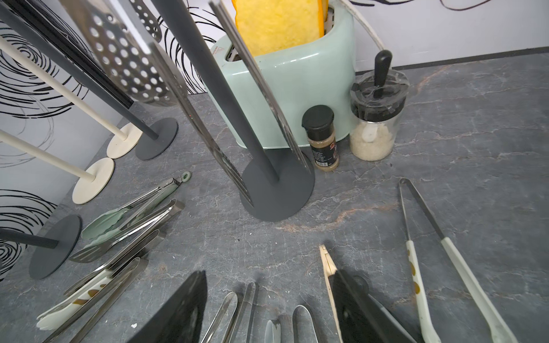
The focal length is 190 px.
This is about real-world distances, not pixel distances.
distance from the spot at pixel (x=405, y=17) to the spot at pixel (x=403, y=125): 18.7cm.
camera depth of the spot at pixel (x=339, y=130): 30.2cm.
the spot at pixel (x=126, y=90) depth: 12.1cm.
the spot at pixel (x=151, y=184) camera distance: 45.9cm.
